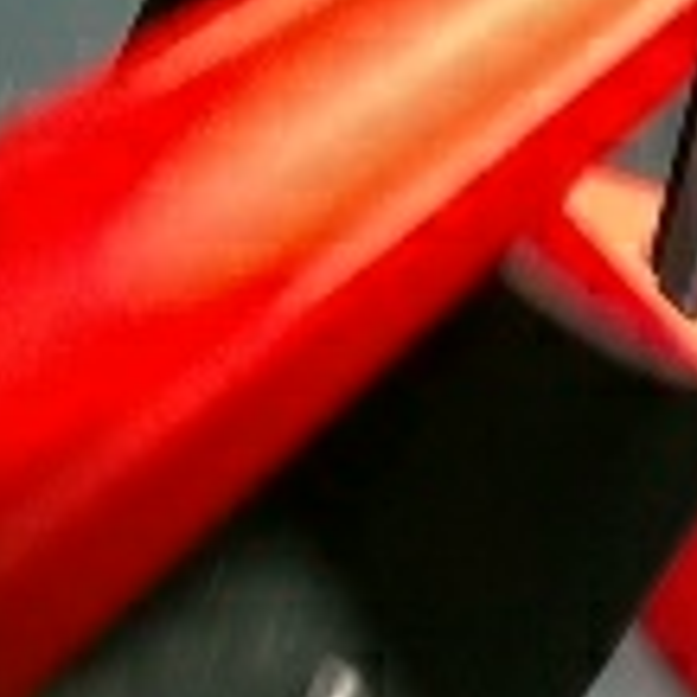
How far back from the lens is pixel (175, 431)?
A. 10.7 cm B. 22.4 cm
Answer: A
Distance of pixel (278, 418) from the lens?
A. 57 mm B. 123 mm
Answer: B
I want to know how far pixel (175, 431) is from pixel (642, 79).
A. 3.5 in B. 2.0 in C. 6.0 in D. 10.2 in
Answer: A
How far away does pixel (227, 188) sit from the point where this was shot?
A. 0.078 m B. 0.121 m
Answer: B
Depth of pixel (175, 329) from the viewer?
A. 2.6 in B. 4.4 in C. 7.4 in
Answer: B
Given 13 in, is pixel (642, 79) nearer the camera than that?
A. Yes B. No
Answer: A
